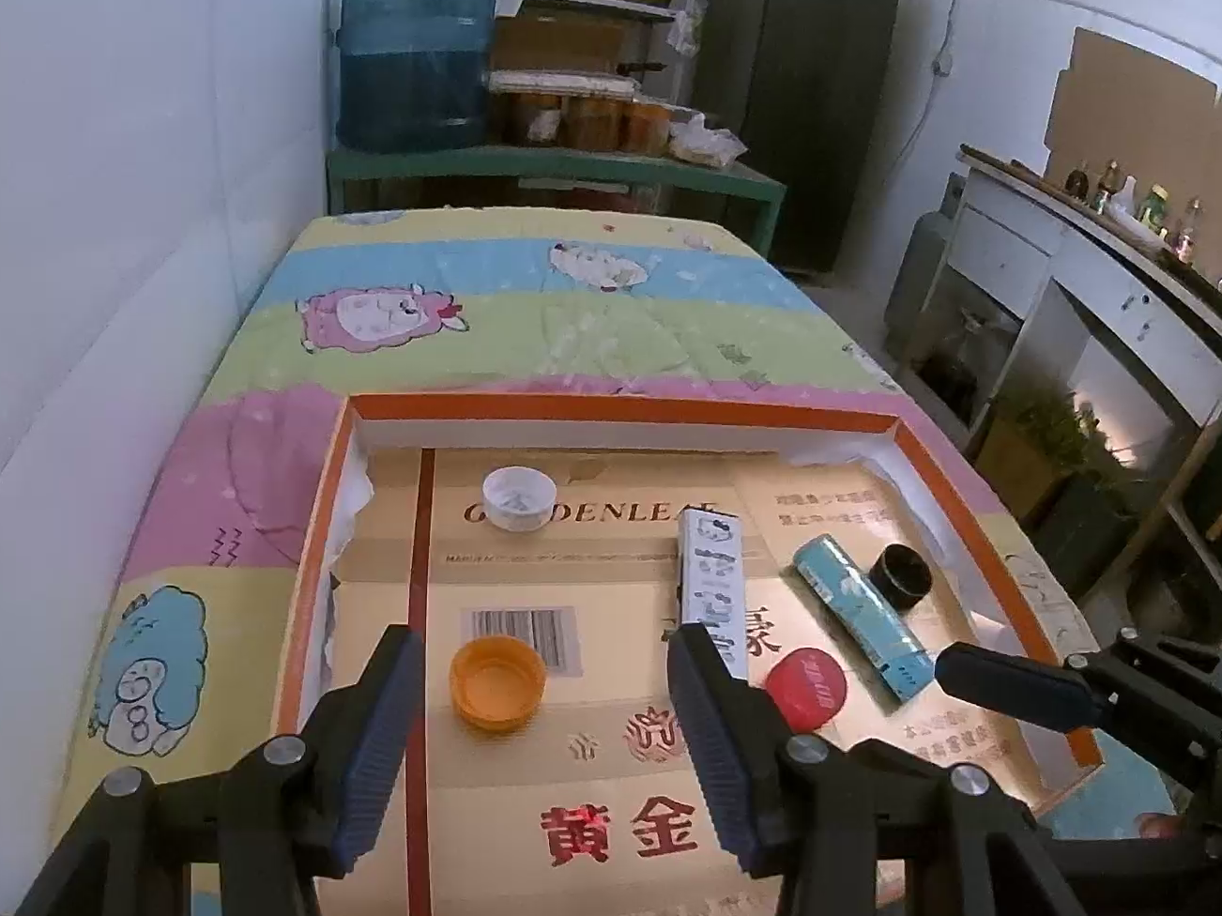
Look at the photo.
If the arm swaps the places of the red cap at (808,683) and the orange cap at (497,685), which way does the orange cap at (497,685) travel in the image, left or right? right
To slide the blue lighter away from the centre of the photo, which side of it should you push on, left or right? left
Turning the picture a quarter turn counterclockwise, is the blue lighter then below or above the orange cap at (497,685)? above
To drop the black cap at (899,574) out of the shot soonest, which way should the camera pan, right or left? left
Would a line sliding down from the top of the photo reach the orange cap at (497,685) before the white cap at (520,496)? no
